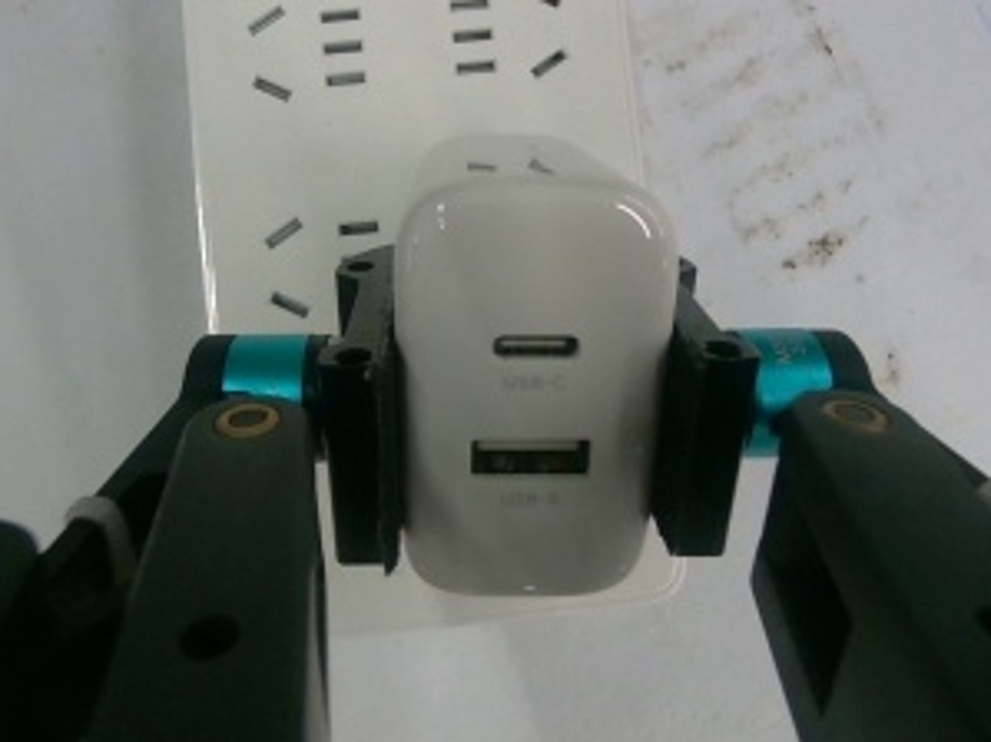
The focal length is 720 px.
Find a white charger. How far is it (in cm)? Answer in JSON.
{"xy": [535, 240], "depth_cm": 8.0}
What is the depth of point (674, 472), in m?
0.085
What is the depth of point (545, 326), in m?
0.081
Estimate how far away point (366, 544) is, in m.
0.084
